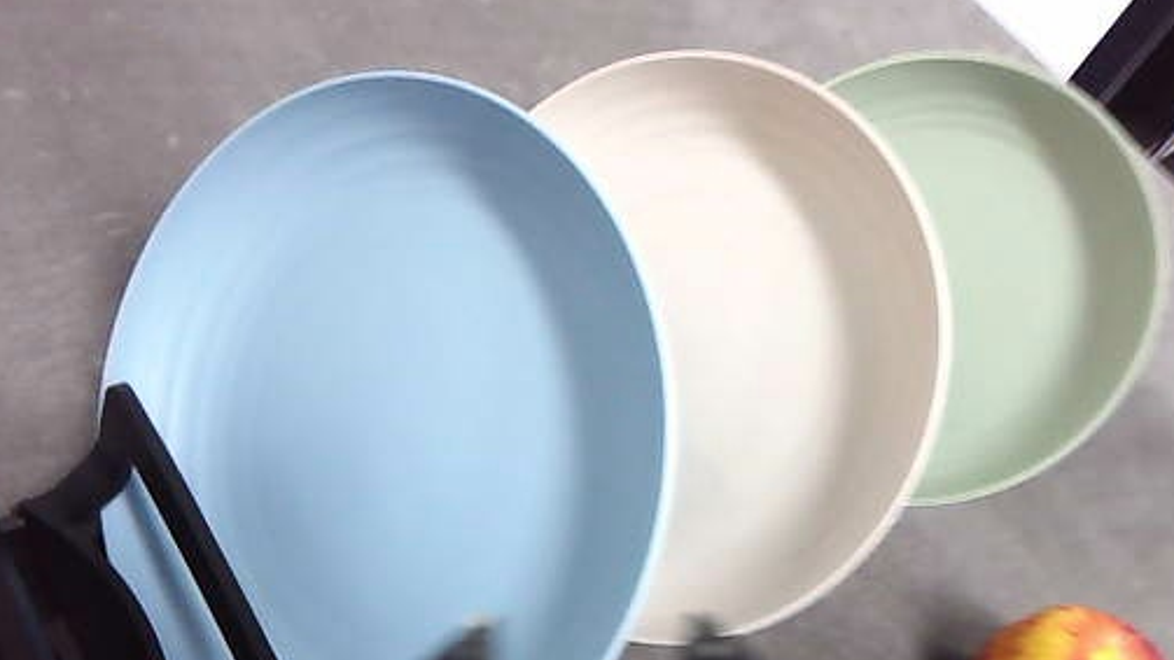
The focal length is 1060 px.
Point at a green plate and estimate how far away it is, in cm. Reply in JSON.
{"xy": [1028, 178], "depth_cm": 46.2}
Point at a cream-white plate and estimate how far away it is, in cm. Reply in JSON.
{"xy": [778, 232], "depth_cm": 36.0}
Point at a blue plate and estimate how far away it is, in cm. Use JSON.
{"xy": [383, 336], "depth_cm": 30.9}
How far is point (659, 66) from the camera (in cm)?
35.7
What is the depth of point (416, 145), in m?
0.300
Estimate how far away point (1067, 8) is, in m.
1.215
